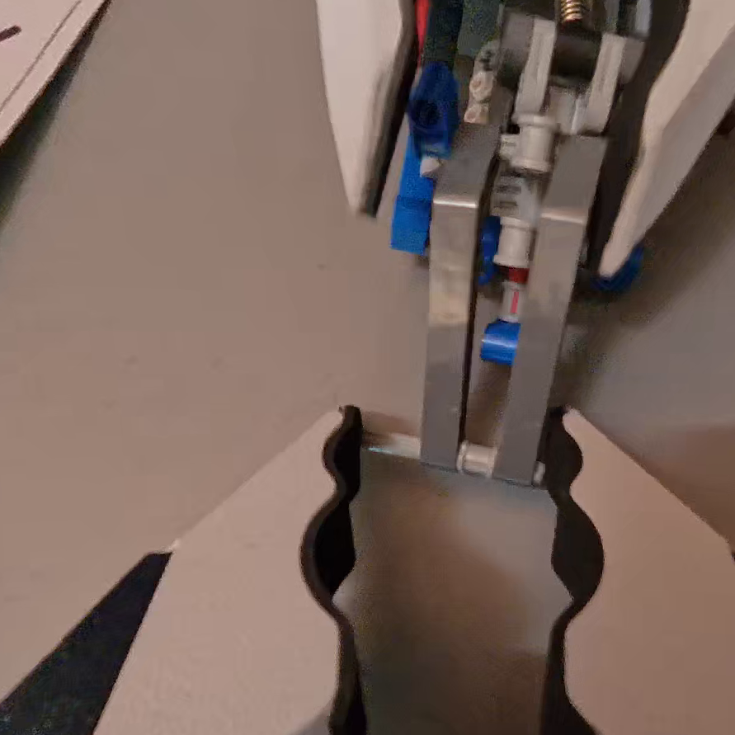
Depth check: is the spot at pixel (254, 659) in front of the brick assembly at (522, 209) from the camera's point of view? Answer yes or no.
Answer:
yes
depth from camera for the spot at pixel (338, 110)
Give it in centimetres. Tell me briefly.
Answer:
The camera is separated from the spot at pixel (338, 110) by 11.7 centimetres.
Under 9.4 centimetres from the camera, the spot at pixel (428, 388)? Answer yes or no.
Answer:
no
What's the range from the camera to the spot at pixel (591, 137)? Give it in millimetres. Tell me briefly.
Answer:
The estimated depth of the spot at pixel (591, 137) from the camera is 120 millimetres.
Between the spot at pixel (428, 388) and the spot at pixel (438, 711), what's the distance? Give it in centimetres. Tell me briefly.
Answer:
distance from the spot at pixel (428, 388) to the spot at pixel (438, 711) is roughly 6.8 centimetres
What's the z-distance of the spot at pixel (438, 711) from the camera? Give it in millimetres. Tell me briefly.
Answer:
Seen from the camera, the spot at pixel (438, 711) lies at a depth of 128 millimetres.
